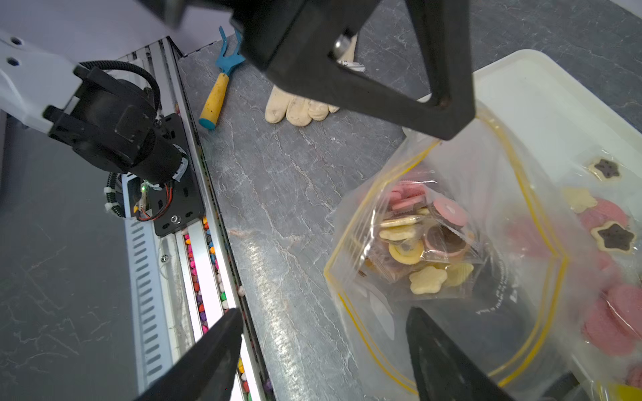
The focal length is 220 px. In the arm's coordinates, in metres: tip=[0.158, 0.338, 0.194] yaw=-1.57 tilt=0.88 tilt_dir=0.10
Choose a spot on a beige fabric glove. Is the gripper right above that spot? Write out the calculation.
Beige fabric glove: at (299, 109)
Spot straight below the gripper: (341, 308)
Error right in the image ≈ -0.059 m
Error up in the image ≈ 0.266 m
Image right, in the arm's axes = (cos(yaw), sin(yaw)) = (cos(-1.57), sin(-1.57)) = (0.001, -1.000)
Image up, in the arm's axes = (-sin(yaw), cos(yaw)) = (1.000, 0.001)
Move = error right · image right + error up · image up = -0.059 · (0.001, -1.000) + 0.266 · (1.000, 0.001) = (0.266, 0.059) m
Goal = tip + move = (0.158, 0.338) + (0.266, 0.059) = (0.424, 0.397) m
Distance to move = √(0.266² + 0.059²) = 0.272 m
Lined up (within 0.02 m)? 0.272 ≥ 0.02, so no
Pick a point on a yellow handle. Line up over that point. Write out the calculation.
Yellow handle: at (208, 119)
Spot straight below the gripper: (341, 308)
Error right in the image ≈ -0.207 m
Error up in the image ≈ 0.255 m
Image right, in the arm's axes = (cos(yaw), sin(yaw)) = (cos(-1.57), sin(-1.57)) = (0.001, -1.000)
Image up, in the arm's axes = (-sin(yaw), cos(yaw)) = (1.000, 0.001)
Move = error right · image right + error up · image up = -0.207 · (0.001, -1.000) + 0.255 · (1.000, 0.001) = (0.255, 0.207) m
Goal = tip + move = (0.158, 0.338) + (0.255, 0.207) = (0.413, 0.545) m
Distance to move = √(0.255² + 0.207²) = 0.328 m
Lined up before the move (within 0.02 m)? 0.328 ≥ 0.02, so no
